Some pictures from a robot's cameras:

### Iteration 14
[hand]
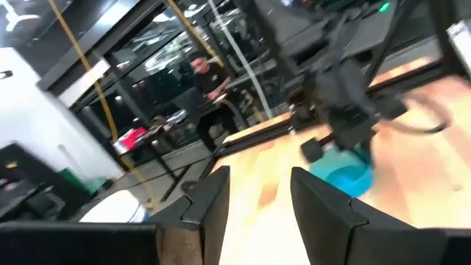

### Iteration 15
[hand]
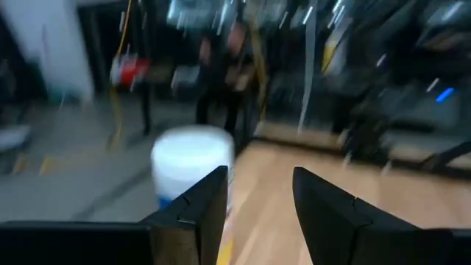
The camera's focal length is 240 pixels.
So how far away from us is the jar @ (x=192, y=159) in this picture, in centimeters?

27.5

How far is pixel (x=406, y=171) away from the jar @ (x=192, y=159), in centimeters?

61.9

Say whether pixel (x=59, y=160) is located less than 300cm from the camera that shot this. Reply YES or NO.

YES

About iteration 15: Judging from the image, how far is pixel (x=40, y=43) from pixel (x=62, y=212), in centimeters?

273.3

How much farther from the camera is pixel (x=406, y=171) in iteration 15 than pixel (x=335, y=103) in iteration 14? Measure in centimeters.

28.9

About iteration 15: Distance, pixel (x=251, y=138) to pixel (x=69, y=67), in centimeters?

367.5

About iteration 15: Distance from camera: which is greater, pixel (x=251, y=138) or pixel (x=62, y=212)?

pixel (x=62, y=212)

